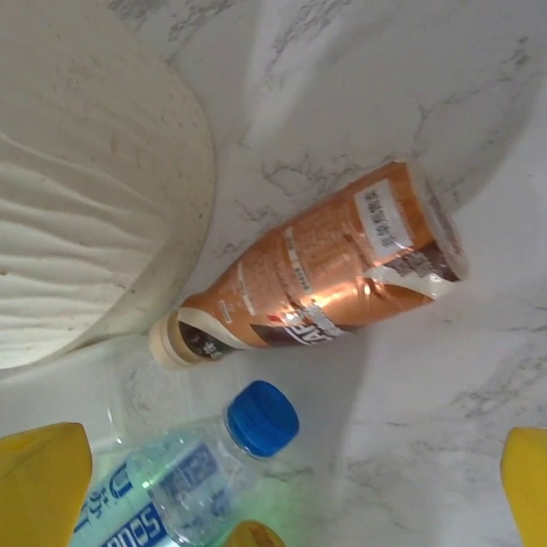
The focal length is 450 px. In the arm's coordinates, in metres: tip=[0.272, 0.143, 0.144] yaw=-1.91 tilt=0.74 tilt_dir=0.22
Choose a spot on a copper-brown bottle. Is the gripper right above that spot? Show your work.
Copper-brown bottle: at (328, 279)
Going straight down, the gripper lands at: (420, 399)
Error right in the image ~ -0.023 m
Error up in the image ~ 0.049 m
Image right, in the arm's axes = (cos(yaw), sin(yaw)) = (cos(-1.91), sin(-1.91)) = (-0.333, -0.943)
Image up, in the arm's axes = (-sin(yaw), cos(yaw)) = (0.943, -0.333)
Move = error right * image right + error up * image up = -0.023 * (-0.333, -0.943) + 0.049 * (0.943, -0.333) = (0.054, 0.005) m
Goal = tip + move = (0.272, 0.143) + (0.054, 0.005) = (0.326, 0.148) m
Distance to move = sqrt(0.054**2 + 0.005**2) = 0.054 m
Lined up (within 0.02 m)? 0.054 >= 0.02, so no
